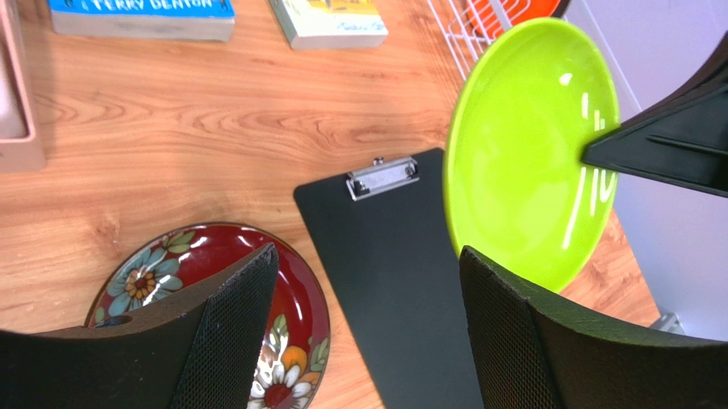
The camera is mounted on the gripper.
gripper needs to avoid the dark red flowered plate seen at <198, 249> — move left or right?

right

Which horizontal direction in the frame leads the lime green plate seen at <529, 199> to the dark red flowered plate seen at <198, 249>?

left

